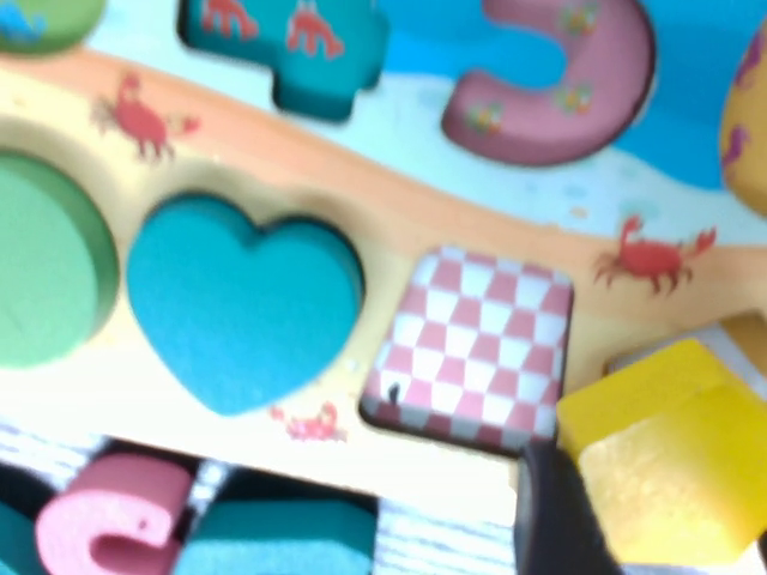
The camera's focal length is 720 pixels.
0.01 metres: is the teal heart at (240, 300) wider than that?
Yes
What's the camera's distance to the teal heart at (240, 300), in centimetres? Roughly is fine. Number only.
10
